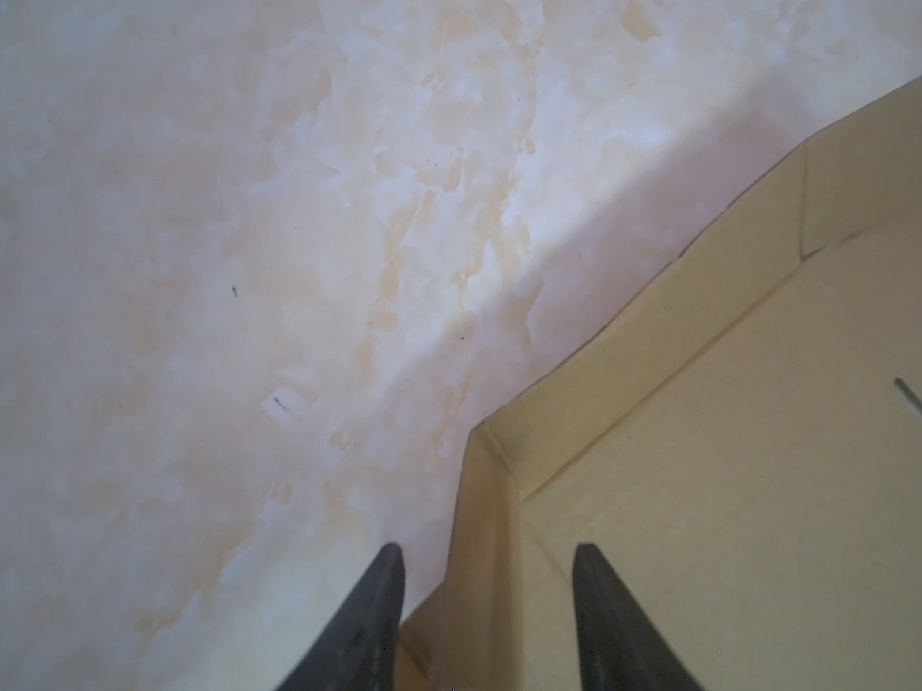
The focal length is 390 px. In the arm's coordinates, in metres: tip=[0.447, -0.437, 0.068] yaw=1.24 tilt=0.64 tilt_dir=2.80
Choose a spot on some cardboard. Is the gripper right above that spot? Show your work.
Cardboard: pixel (722, 444)
Where the gripper would land: (483, 514)
Error right in the image ≈ 0.094 m
Error up in the image ≈ 0.024 m
Image right, in the arm's axes = (cos(yaw), sin(yaw)) = (cos(1.24), sin(1.24)) = (0.325, 0.946)
Image up, in the arm's axes = (-sin(yaw), cos(yaw)) = (-0.946, 0.325)
Move = error right × image right + error up × image up = 0.094 × (0.325, 0.946) + 0.024 × (-0.946, 0.325) = (0.008, 0.097) m
New position = tip + move = (0.447, -0.437) + (0.008, 0.097) = (0.455, -0.340) m
Distance to move = √(0.008² + 0.097²) = 0.097 m
Lined up (within 0.02 m)? 0.097 ≥ 0.02, so no
